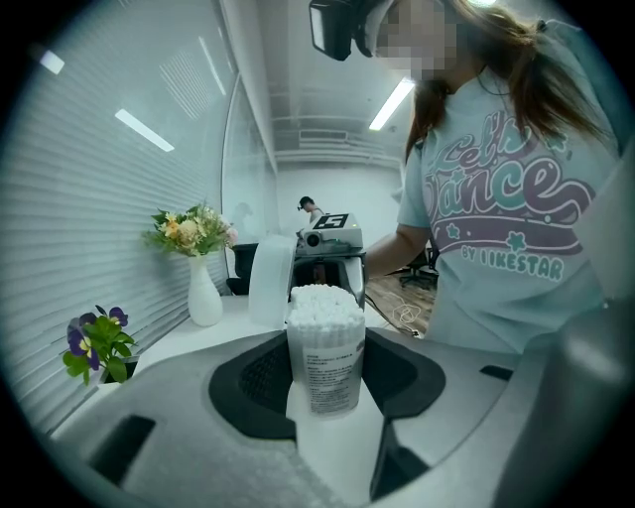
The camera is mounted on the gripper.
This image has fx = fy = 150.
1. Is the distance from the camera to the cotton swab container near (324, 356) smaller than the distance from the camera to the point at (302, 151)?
yes
